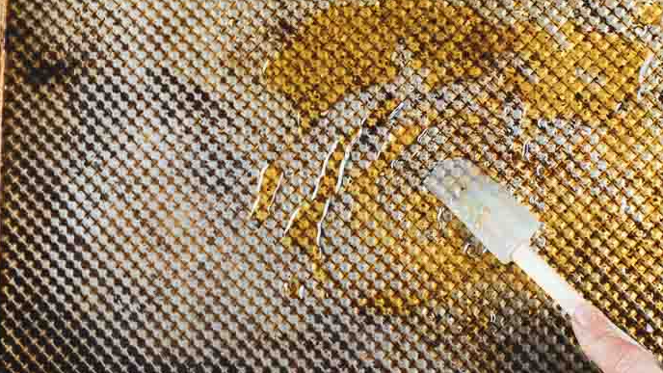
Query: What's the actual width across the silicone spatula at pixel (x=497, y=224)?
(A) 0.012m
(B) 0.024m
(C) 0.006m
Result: B
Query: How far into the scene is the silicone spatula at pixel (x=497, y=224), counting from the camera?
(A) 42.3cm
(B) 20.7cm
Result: A
